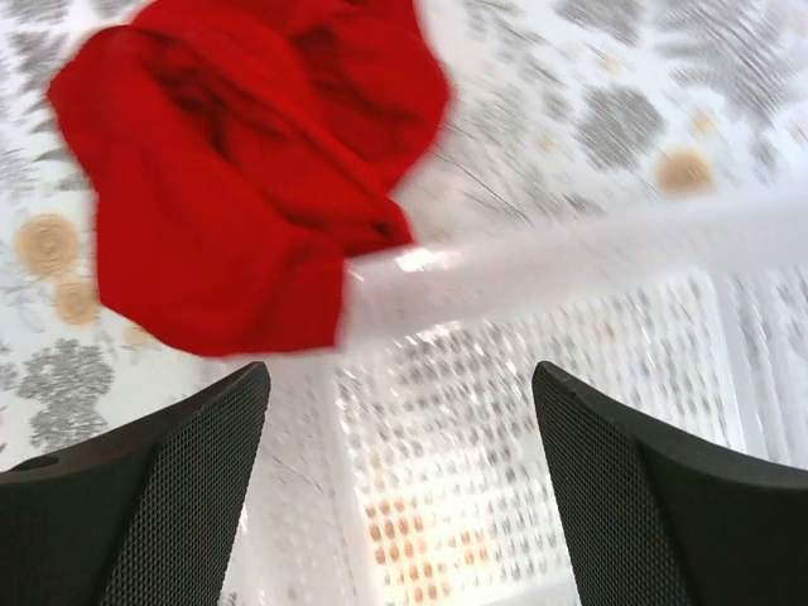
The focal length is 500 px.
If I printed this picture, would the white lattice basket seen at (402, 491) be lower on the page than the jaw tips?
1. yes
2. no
1
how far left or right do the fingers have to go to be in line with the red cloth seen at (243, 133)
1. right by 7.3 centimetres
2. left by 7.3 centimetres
2
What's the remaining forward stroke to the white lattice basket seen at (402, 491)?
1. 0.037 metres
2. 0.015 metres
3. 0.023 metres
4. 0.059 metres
1
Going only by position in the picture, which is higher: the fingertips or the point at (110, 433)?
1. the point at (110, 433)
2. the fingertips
2
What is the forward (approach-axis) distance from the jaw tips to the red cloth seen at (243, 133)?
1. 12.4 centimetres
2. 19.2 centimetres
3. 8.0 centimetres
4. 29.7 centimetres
1
